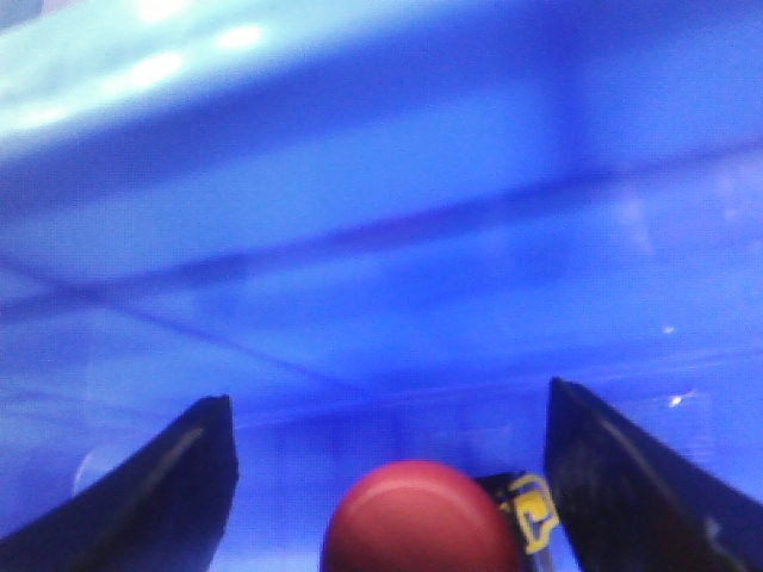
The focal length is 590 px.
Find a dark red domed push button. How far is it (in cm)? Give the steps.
Location: (414, 515)
Endpoints: (333, 516), (502, 516)
Apparent size = 502 - 333 = 169 px
Real size: about 3.3 cm
Distance from the camera = focal length * real size / apparent size = 590 * 3.3 / 169 = 11.5 cm
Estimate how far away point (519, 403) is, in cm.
18.3
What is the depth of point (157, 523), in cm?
8.2
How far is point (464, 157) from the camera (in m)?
0.064
